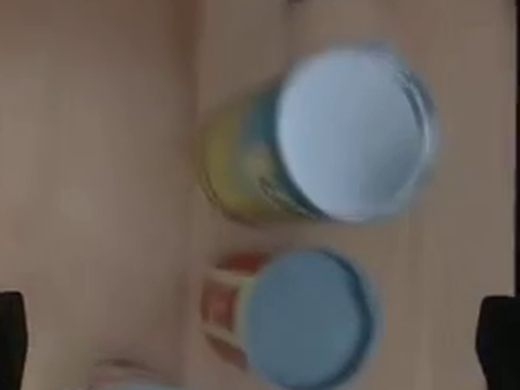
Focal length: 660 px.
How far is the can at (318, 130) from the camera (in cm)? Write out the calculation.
Physical span ≈ 6.0 cm
Edge pixels: (318, 55), (318, 220)
Span in pixels = 220 − 55 = 165 px
Depth = focal length × physical span / span in pixels = 660 × 6.0 / 165 = 24.0 cm
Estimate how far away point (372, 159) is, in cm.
24.1
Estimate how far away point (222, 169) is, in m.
0.30
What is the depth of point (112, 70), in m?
0.32
